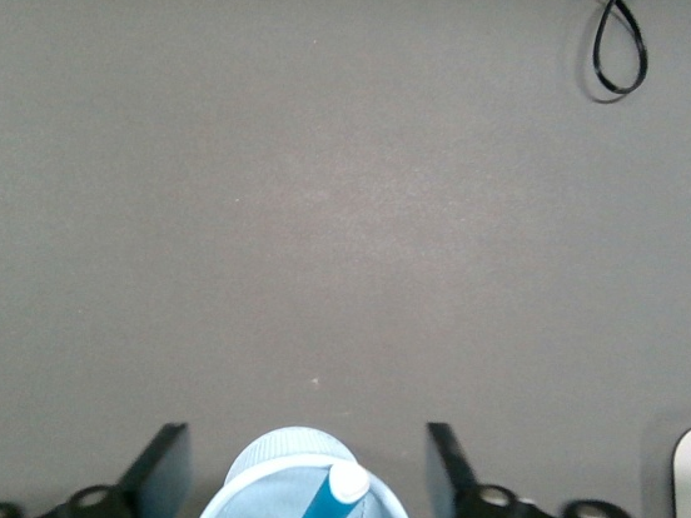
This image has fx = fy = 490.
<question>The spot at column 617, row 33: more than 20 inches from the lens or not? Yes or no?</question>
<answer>No</answer>
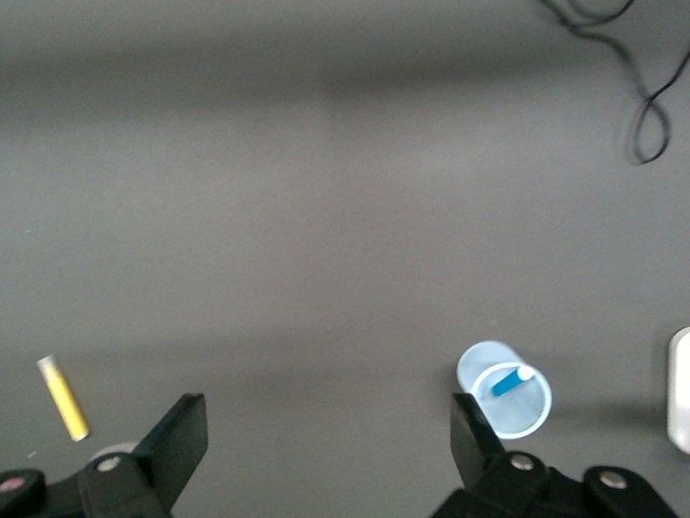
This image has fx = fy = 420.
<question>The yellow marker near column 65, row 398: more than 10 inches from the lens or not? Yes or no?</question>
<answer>Yes</answer>
